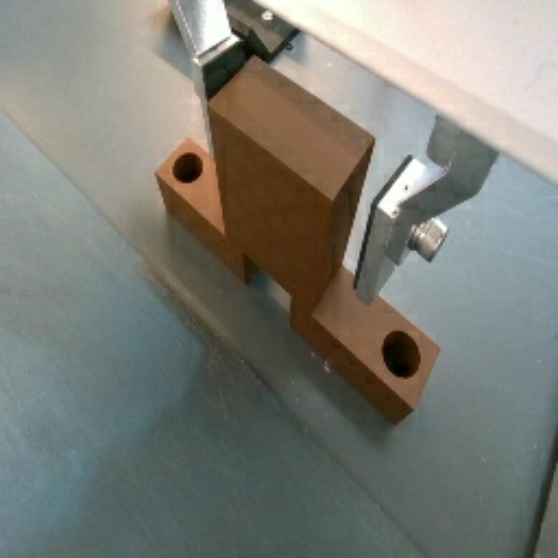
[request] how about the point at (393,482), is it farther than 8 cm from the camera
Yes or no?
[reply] Yes.
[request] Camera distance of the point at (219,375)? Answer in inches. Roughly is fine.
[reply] 7
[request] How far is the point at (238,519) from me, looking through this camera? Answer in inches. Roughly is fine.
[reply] 6
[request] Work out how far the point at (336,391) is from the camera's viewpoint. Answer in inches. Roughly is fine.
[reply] 8
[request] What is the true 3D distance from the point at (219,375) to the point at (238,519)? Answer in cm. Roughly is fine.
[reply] 6
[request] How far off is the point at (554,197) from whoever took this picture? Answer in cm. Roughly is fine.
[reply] 25
